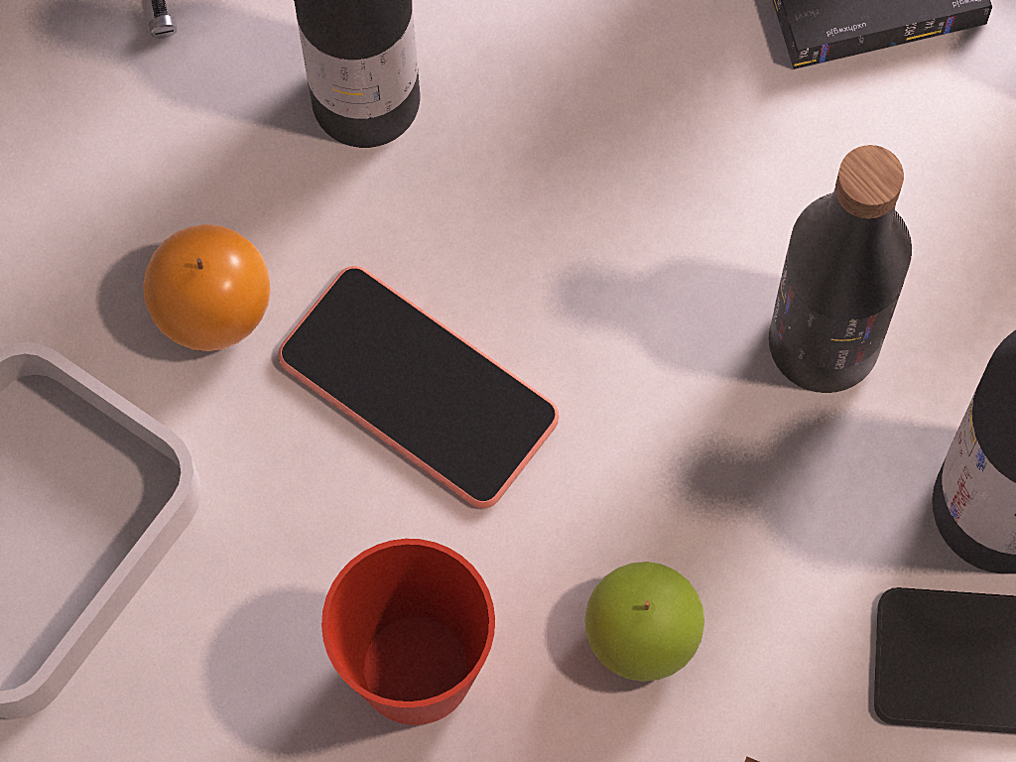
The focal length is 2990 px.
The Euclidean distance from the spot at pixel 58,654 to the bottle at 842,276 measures 0.4 metres.
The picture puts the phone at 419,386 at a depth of 1.6 metres.
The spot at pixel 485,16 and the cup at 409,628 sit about 0.4 metres from each other.
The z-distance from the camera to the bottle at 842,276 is 1.4 metres.
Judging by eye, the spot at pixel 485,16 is 1.7 metres from the camera.
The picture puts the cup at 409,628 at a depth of 1.5 metres.
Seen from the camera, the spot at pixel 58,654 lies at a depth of 1.5 metres.
